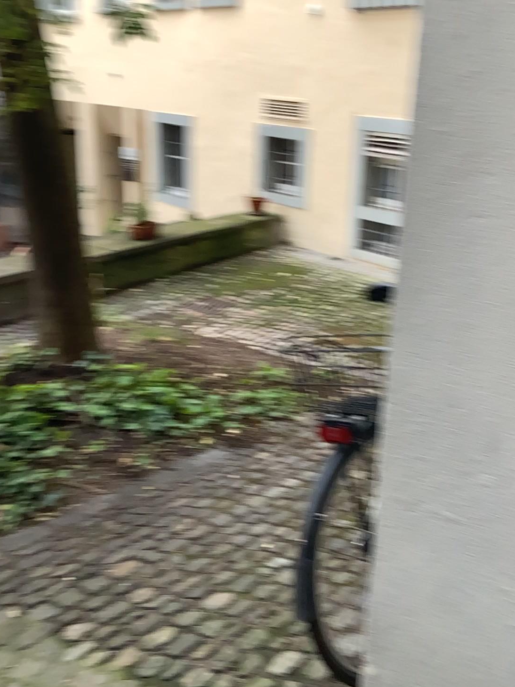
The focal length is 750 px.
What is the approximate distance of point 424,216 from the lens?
4.56 ft

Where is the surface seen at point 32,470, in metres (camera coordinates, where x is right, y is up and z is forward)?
(-1.00, -0.56, 3.42)

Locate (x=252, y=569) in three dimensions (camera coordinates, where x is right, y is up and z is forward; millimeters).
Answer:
(-19, -782, 2668)

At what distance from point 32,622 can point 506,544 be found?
159cm

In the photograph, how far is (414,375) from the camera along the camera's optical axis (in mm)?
1496

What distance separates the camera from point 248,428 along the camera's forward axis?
3993 millimetres

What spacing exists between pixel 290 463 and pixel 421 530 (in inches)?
80.8

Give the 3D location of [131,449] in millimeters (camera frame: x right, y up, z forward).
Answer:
(-606, -509, 3690)

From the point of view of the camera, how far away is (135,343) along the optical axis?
16.0 feet

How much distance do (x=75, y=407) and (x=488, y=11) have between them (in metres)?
3.17

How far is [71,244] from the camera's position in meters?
4.47

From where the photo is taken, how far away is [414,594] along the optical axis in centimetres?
164

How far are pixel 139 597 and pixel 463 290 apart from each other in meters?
1.67

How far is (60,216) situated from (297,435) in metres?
1.88

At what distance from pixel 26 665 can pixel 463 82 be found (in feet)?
6.43

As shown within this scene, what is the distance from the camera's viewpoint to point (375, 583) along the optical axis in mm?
1750

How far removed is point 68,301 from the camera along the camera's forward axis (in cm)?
457

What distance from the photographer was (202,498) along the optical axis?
10.6 ft

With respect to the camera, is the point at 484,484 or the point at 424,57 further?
the point at 484,484
